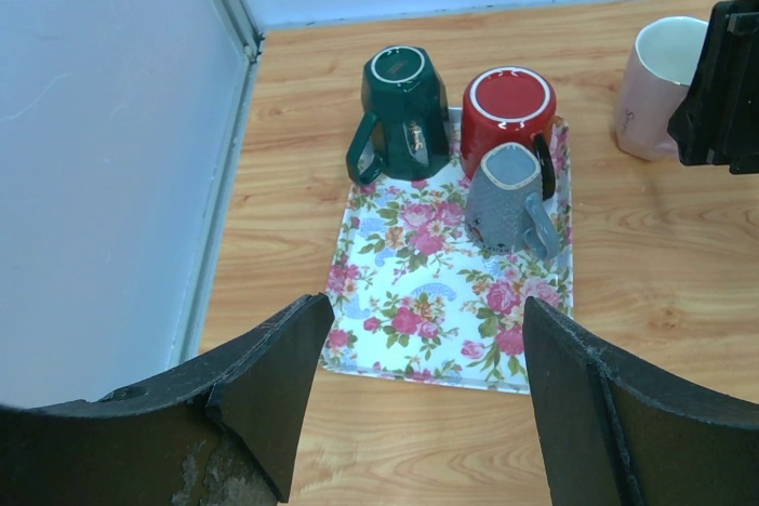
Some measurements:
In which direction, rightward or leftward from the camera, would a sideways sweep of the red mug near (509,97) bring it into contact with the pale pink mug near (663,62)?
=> Rightward.
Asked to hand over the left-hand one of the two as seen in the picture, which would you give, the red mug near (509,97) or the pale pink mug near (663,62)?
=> The red mug.
